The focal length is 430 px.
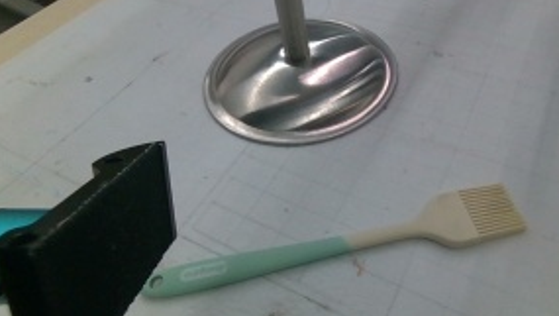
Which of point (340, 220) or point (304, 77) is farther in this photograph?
point (304, 77)

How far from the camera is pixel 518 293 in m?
0.20

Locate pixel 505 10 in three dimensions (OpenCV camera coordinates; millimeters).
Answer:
(197, -128, 342)

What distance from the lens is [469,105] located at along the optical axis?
0.915 ft

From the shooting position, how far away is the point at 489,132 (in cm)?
26.0

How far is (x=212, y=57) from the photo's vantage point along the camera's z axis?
1.170 feet

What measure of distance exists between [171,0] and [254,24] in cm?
10.5

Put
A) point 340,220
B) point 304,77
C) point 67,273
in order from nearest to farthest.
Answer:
point 67,273, point 340,220, point 304,77

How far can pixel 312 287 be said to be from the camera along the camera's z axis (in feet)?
0.71

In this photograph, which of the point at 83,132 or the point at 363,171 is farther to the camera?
the point at 83,132

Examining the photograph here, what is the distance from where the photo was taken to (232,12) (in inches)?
15.71

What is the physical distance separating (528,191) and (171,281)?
0.20 meters

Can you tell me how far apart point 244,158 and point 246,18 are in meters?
0.17

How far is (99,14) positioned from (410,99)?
31.8cm

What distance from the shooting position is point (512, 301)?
0.19 m

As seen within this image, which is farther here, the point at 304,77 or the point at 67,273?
the point at 304,77

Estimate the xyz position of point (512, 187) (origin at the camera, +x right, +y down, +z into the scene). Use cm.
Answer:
(13.6, 1.7, 23.3)

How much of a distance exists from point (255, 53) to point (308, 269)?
0.19 m

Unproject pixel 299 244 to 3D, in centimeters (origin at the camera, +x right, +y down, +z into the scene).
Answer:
(1.1, 4.6, 23.0)

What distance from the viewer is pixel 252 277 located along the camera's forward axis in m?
0.23

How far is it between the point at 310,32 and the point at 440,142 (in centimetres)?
15.1

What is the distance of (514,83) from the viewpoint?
0.934ft

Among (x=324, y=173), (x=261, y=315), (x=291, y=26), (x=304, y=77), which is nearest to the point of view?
(x=261, y=315)
